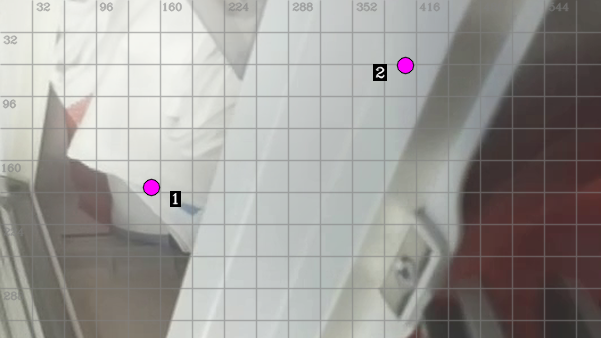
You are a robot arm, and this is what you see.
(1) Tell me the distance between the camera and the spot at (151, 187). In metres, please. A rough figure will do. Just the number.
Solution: 0.44
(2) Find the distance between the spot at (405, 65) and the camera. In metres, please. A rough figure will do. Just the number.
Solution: 0.15
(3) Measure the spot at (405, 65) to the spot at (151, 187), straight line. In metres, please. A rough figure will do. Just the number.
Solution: 0.31
